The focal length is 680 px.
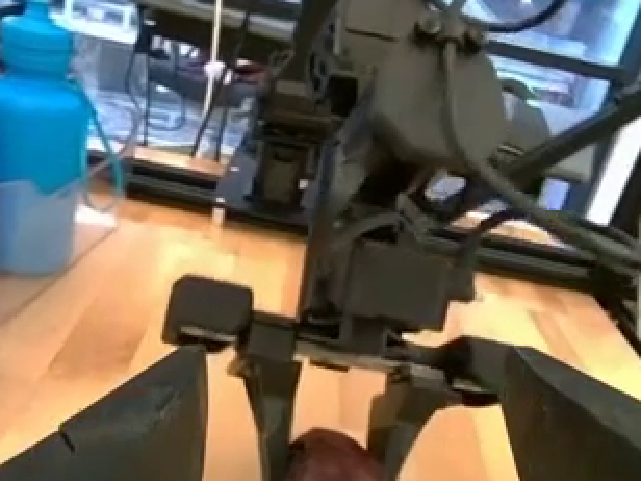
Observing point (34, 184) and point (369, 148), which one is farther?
point (34, 184)

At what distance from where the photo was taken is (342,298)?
30.3 cm

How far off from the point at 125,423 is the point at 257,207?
64.4cm

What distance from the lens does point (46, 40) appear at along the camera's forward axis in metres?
0.452

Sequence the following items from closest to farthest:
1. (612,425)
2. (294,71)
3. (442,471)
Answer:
1. (612,425)
2. (442,471)
3. (294,71)

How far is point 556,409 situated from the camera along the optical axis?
8.8cm

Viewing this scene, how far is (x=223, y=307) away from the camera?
30.8 cm

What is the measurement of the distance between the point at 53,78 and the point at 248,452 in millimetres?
290

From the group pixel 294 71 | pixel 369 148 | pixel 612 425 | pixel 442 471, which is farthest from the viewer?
pixel 294 71

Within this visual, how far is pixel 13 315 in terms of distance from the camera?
1.520 ft

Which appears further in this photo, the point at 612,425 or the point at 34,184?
the point at 34,184

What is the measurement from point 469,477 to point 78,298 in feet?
1.012

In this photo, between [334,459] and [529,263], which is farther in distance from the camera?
[529,263]

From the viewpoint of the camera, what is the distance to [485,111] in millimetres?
295

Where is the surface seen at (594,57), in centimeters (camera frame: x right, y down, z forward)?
(125.9, -84.3, 318.9)

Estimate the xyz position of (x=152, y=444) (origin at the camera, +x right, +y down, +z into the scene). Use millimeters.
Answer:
(-19, 23, 75)

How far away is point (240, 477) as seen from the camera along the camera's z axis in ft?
1.210

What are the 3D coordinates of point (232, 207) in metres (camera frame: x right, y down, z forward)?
(-0.094, -0.034, 0.708)

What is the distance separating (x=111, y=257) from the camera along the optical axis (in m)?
0.582

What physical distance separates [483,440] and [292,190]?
0.363m

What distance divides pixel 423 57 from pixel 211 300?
14.2cm

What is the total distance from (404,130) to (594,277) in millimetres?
541

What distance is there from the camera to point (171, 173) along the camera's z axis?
750 millimetres
